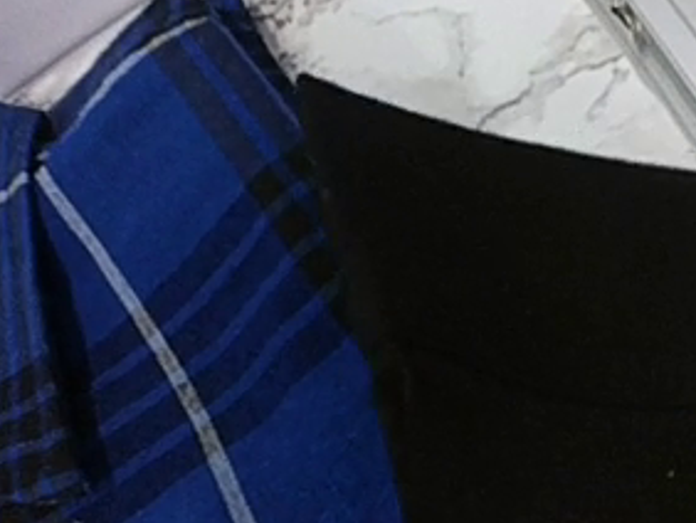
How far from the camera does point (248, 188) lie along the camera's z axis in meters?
0.166

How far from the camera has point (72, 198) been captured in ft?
0.600

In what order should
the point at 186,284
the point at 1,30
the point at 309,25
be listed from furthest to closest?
the point at 1,30, the point at 309,25, the point at 186,284

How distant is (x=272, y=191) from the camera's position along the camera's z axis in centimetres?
16.4

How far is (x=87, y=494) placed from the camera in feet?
0.527

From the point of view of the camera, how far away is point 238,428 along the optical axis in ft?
0.506

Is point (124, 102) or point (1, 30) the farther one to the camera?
point (1, 30)

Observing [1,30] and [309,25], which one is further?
[1,30]

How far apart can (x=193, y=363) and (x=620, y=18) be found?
5.51 inches

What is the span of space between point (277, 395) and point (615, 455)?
2.42 inches

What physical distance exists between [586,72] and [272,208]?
0.272 ft

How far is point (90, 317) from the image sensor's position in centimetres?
17.5

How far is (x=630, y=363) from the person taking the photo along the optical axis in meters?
0.132

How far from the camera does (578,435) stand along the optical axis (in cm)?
12.3

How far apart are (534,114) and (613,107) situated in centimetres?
1.8

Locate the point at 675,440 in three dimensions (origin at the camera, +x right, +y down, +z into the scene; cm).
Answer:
(5.1, 2.8, 12.5)

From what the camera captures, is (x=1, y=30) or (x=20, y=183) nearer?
(x=20, y=183)

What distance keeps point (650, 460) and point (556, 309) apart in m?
0.029

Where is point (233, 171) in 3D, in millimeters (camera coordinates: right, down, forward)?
(-23, -18, 168)

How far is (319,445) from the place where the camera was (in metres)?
0.147

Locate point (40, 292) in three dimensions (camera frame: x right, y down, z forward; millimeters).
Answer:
(-67, 7, 179)

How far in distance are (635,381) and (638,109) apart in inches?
3.12

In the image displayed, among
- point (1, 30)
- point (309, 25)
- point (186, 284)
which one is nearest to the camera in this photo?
point (186, 284)
